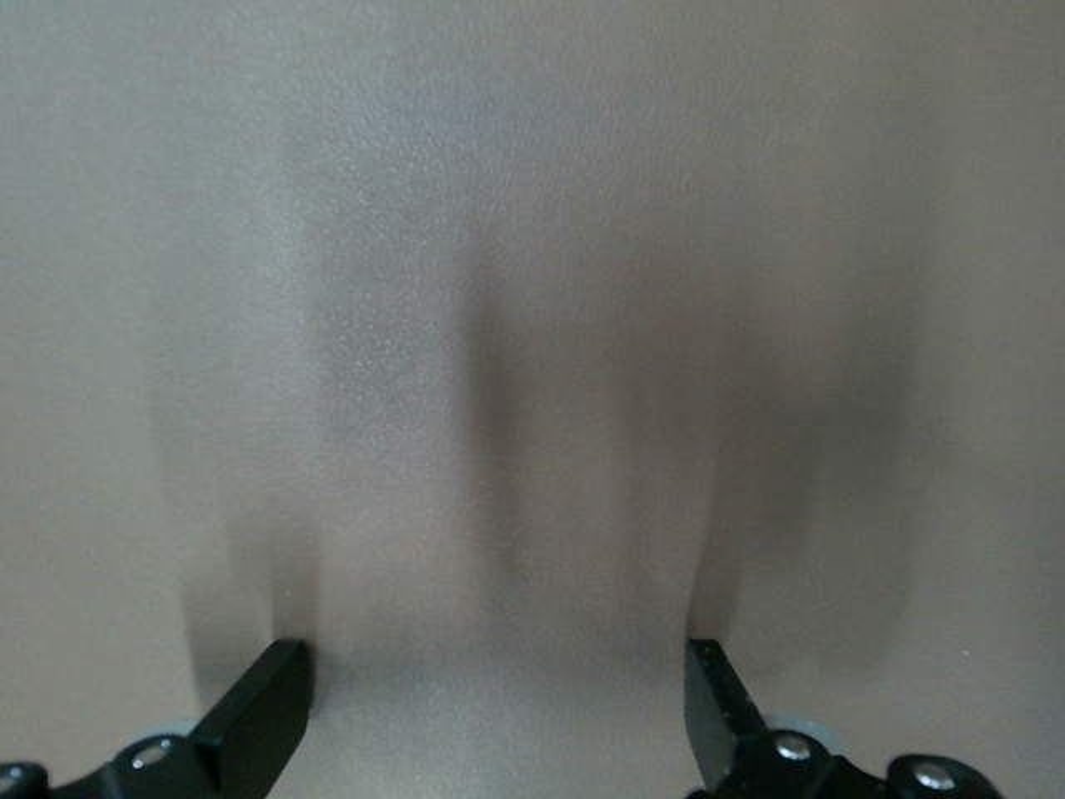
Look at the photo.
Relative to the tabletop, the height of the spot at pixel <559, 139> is 0 inches.
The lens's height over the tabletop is 5 inches.
